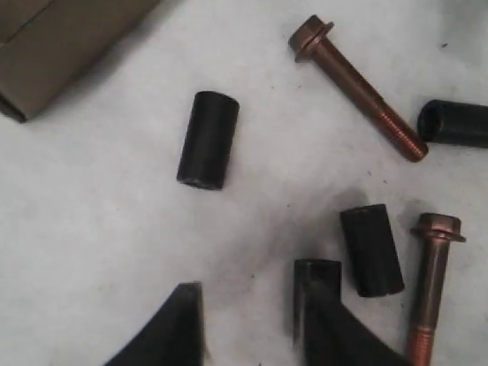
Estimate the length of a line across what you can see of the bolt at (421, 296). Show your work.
Actual size ≈ 5.3 cm
Endpoints: (406, 350), (444, 216)
Size in pixels = √((444 − 406)² + (350 − 216)²) = 139 px
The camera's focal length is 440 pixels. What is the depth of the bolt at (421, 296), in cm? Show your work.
Depth = focal length × actual size ÷ size in pixels = 440 × 5.3 ÷ 139 = 16.8 cm
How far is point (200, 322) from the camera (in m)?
0.110
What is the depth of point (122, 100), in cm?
15.2
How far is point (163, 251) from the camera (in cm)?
15.6
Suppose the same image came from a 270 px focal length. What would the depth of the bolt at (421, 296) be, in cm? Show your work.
Depth = focal length × actual size ÷ size in pixels = 270 × 5.3 ÷ 139 = 10.3 cm
